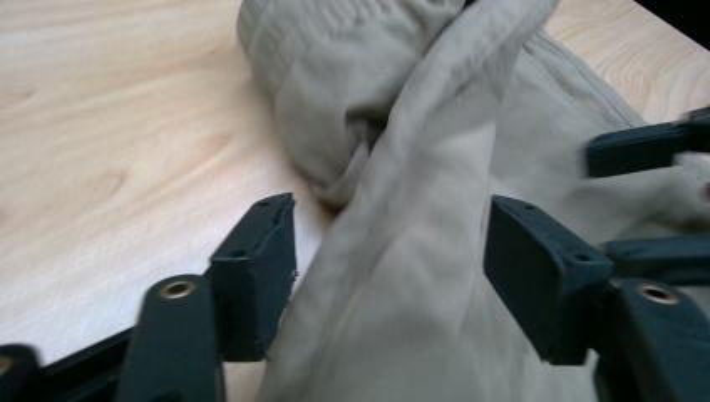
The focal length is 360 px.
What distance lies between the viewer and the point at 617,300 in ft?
0.209

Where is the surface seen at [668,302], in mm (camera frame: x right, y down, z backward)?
(53, 17, -61)

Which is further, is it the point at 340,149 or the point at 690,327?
the point at 340,149

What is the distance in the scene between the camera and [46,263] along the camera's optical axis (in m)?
0.134

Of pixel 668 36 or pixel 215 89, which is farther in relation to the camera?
pixel 668 36

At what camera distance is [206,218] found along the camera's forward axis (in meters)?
0.157

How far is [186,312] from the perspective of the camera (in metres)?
0.061

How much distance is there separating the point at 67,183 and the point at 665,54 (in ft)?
1.551

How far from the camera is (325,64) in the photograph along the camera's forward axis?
6.34 inches

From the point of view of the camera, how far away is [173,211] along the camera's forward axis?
0.155 metres

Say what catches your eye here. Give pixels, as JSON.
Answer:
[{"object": "beige cloth", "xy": [419, 208]}]

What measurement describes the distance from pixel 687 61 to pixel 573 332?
0.415m

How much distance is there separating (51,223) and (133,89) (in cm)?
7.9

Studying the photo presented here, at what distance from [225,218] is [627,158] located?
195 mm

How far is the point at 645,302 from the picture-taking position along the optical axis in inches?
2.40

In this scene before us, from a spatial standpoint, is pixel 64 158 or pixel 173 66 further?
pixel 173 66

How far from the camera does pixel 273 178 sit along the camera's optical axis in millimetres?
175

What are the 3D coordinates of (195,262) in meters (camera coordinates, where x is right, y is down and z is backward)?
(-0.065, 0.024, -0.146)
